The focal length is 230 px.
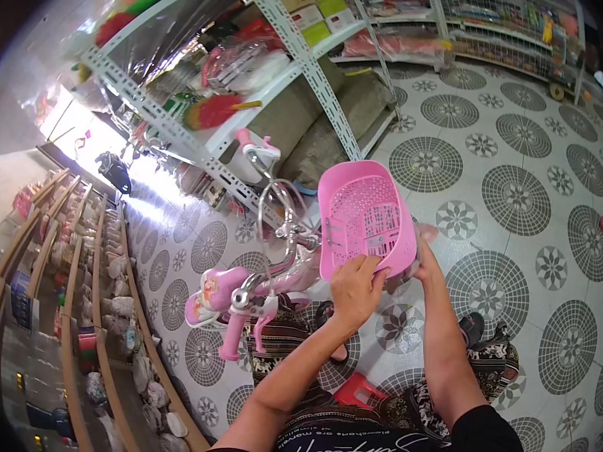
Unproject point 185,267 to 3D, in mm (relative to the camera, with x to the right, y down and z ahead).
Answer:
(-854, 291, 1534)

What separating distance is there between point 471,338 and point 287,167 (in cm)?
96.3

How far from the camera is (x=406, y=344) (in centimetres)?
69.0

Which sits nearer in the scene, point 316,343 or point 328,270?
point 316,343

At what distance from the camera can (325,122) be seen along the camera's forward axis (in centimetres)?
95.1

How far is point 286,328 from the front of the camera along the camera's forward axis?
0.50 m

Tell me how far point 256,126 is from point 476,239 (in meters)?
0.96

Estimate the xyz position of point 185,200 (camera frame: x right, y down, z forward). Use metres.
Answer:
(-1.209, -0.280, 2.196)

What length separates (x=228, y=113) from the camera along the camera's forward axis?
2.140 ft

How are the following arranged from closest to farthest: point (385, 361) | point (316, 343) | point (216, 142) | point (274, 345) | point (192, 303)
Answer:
point (316, 343) → point (274, 345) → point (216, 142) → point (385, 361) → point (192, 303)

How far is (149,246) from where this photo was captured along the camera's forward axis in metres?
2.09

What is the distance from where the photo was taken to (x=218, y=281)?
2.096 ft

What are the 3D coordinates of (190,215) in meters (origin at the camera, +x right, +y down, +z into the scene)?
(-0.979, -0.105, 1.867)

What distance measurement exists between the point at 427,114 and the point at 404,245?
1150 millimetres

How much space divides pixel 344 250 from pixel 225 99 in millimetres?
597

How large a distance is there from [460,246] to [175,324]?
1713 mm

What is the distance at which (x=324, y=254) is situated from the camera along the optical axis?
470 mm

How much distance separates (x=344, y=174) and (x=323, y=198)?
0.07 meters

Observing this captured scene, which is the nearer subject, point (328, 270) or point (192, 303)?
point (328, 270)

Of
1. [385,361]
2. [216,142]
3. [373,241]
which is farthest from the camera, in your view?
[385,361]

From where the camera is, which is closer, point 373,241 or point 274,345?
point 274,345

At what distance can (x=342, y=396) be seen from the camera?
50.8cm

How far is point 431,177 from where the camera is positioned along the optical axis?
95.6 centimetres
